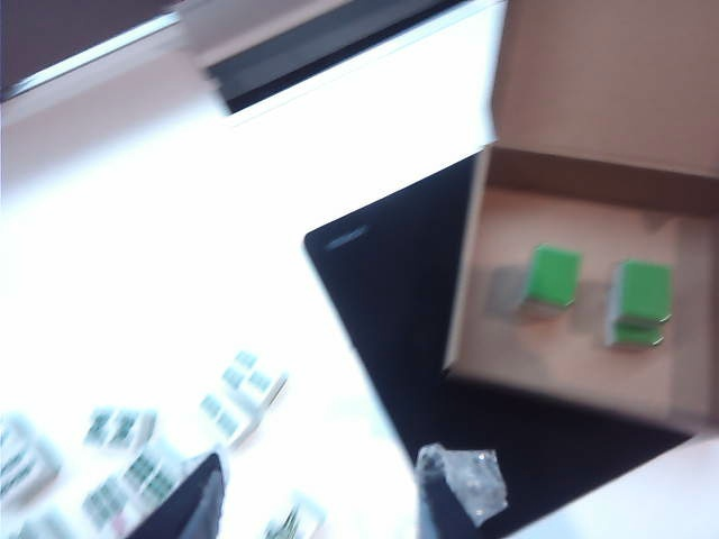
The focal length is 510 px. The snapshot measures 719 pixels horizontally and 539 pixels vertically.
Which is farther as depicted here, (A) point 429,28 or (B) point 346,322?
(A) point 429,28

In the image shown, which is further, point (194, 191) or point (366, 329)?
point (194, 191)

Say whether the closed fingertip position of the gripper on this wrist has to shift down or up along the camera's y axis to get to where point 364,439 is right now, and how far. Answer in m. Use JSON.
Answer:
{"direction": "down", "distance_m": 0.092}

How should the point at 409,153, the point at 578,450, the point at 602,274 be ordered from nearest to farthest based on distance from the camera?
the point at 578,450 < the point at 602,274 < the point at 409,153

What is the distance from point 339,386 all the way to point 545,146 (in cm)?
24.7

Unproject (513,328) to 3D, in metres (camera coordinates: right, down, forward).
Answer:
(0.116, 0.046, 0.407)

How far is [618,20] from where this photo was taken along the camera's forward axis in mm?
366

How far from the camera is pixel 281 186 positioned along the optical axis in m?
0.47

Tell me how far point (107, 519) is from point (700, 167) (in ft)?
1.65

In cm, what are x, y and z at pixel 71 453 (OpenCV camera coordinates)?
(-23.8, 14.6, 41.0)

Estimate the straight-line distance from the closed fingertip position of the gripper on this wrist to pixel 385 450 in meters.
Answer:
0.31

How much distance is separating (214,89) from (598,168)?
0.37m

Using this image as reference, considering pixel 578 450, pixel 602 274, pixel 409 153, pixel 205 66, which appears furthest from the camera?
pixel 205 66

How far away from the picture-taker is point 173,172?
1.599 feet

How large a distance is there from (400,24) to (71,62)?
1.142ft

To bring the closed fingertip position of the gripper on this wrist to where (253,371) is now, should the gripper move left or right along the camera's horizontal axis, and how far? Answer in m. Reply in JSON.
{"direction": "left", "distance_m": 0.081}

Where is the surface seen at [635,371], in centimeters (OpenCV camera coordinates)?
(20.2, 7.6, 38.9)

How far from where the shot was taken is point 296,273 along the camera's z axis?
44.4 centimetres

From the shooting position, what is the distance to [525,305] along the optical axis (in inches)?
15.50

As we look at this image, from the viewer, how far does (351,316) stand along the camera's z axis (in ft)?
1.40

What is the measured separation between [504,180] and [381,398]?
212 mm

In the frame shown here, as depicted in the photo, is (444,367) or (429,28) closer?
(444,367)

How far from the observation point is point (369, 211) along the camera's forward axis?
45.5cm

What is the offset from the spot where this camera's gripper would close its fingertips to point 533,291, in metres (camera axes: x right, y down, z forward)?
(0.128, -0.023, 0.275)

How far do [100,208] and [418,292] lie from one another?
30.8 cm

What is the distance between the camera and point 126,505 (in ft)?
1.22

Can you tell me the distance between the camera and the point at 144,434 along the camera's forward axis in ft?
1.29
